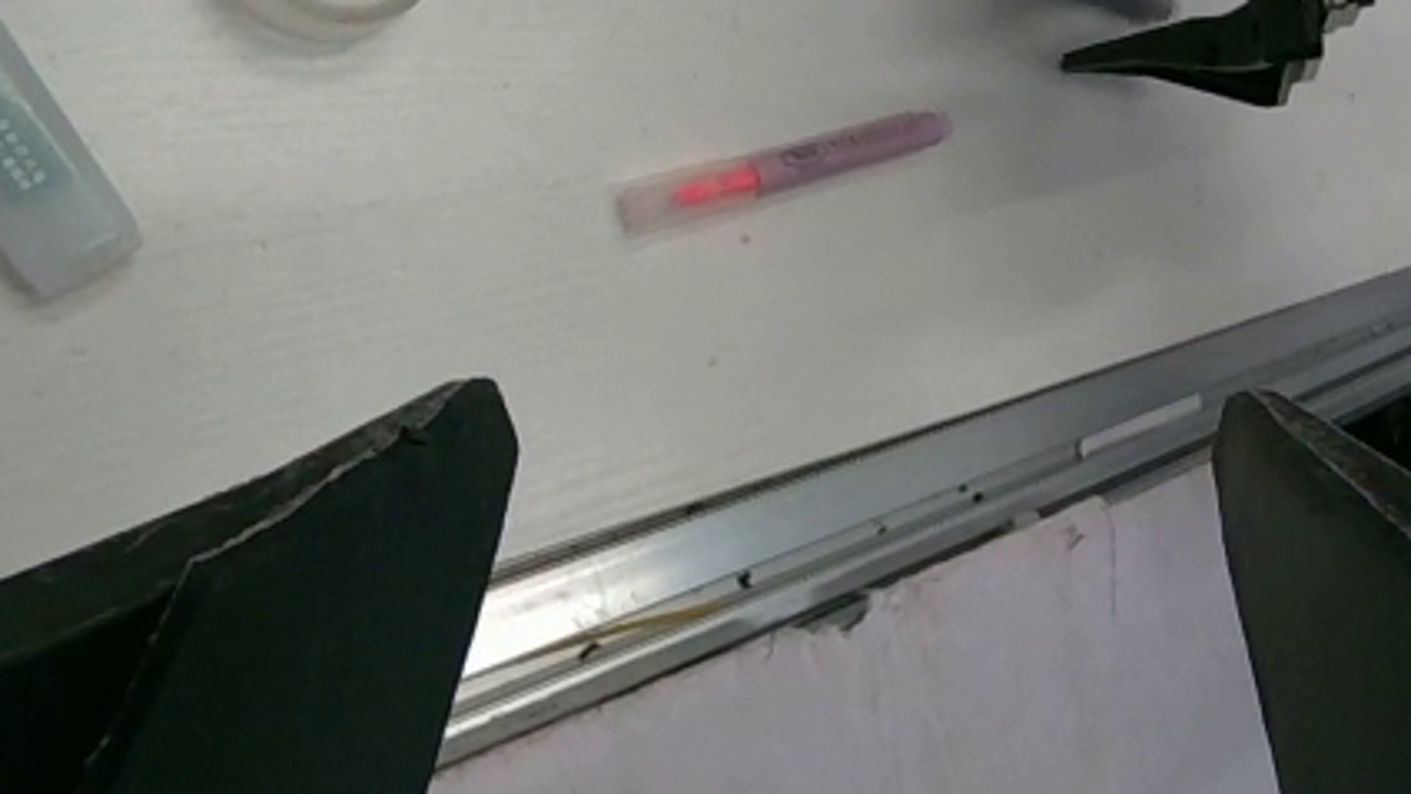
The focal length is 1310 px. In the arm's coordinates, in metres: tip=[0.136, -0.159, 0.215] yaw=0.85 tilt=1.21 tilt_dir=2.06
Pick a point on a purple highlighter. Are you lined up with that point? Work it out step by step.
Purple highlighter: pixel (688, 194)
Spot straight below the gripper: (292, 454)
Error right in the picture ≈ 0.098 m
Error up in the picture ≈ 0.075 m
Picture right, in the arm's axes = (cos(yaw), sin(yaw)) = (cos(0.85), sin(0.85)) = (0.660, 0.751)
Picture up, in the arm's axes = (-sin(yaw), cos(yaw)) = (-0.751, 0.660)
Move = error right × picture right + error up × picture up = 0.098 × (0.660, 0.751) + 0.075 × (-0.751, 0.660) = (0.008, 0.123) m
Goal = tip + move = (0.136, -0.159) + (0.008, 0.123) = (0.144, -0.036) m
Length of the move = √(0.008² + 0.123²) = 0.123 m
Lined up (within 0.02 m)? 0.123 ≥ 0.02, so no
